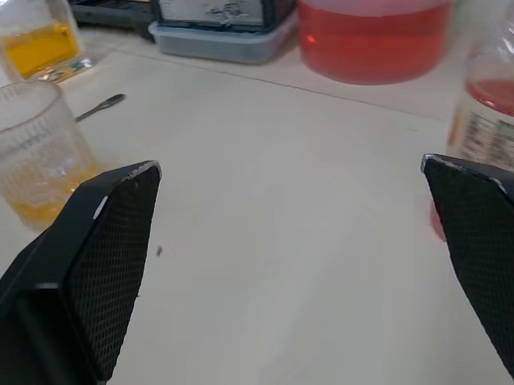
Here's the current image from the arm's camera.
Query: Distance of the little yellow liquid located at (33, 52) from the lens?
Result: 17.8 inches
Query: Please check if the little yellow liquid located at (33, 52)'s width goes beyond 4.1 inches.
Result: No
Query: Quick question, how long is the little yellow liquid located at (33, 52)?
Result: 3.0 inches
